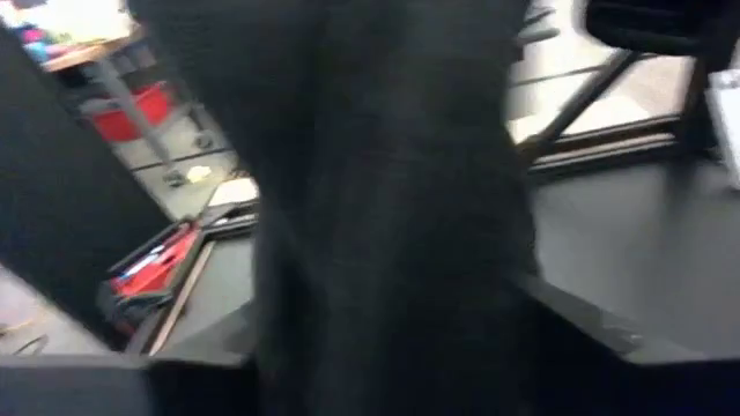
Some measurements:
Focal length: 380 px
Operator: Roughly how far is pixel <356, 79> from the black towel at <393, 208> in the actual scene?
Robot: 2.3 cm.
Operator: distance camera the black towel at <393, 208>
Robot: 6.5 cm.
Operator: Estimate the camera's range to pixel <356, 79>.
Robot: 6.3 cm.
Operator: At what distance from the camera does pixel <549, 24> appear?
Robot: 81.5 cm.
Operator: Compute the depth of pixel <363, 236> in camera coordinates.
Robot: 6.6 cm.
Operator: What's the z-distance of pixel <538, 171> from the camera?
Robot: 52.6 cm.
Operator: Pixel <23, 111> — depth?
Robot: 124.7 cm.
